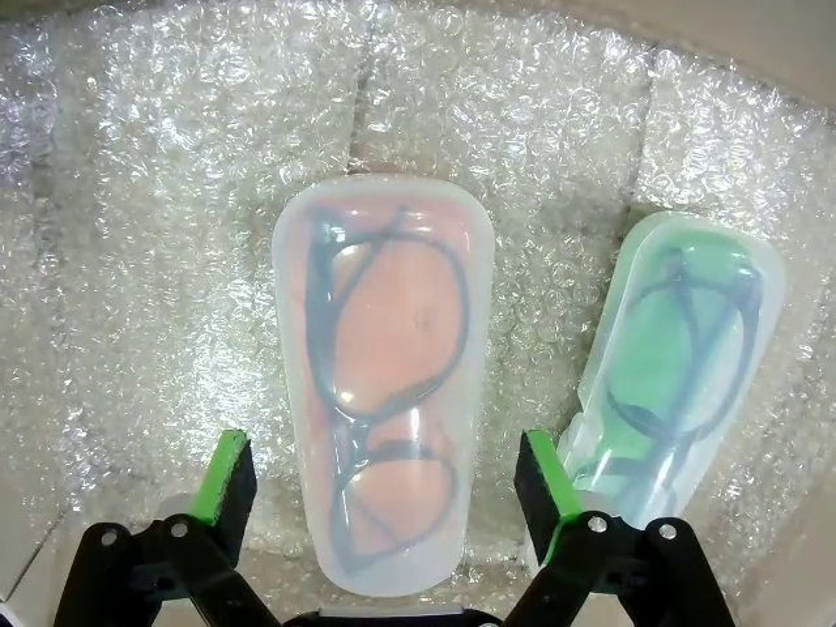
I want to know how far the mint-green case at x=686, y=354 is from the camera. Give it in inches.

5.5 in.

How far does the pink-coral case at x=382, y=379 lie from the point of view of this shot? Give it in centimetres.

15.3 cm.

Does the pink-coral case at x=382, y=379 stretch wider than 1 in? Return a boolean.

True

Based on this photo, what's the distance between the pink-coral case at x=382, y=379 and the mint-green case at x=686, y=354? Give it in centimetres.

10.2 cm.

